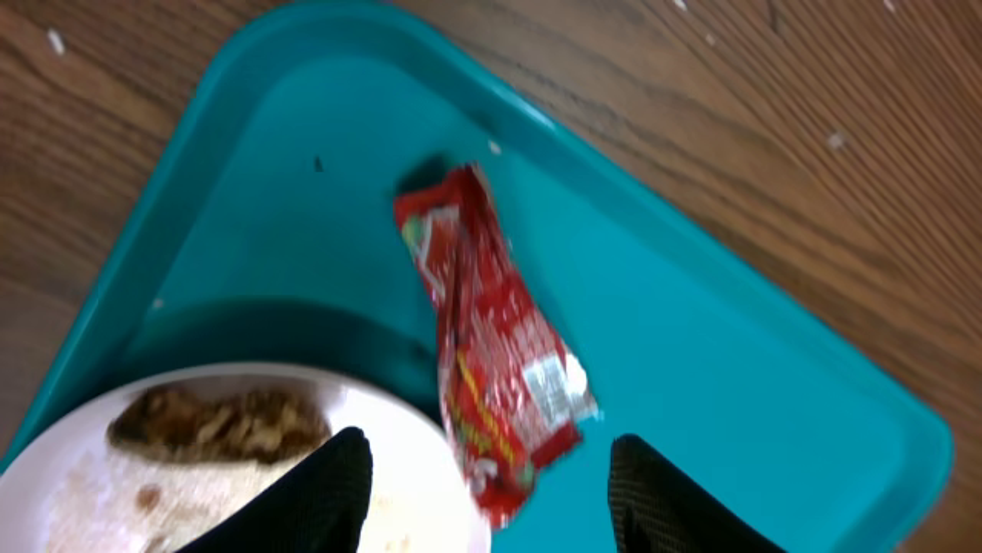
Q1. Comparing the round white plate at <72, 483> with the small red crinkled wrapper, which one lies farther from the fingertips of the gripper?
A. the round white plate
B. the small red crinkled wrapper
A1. A

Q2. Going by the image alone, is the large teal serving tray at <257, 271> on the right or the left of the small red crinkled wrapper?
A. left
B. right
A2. A

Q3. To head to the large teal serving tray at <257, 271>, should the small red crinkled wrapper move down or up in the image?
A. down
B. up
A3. B

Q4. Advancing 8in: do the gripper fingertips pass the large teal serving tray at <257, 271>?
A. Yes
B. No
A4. A

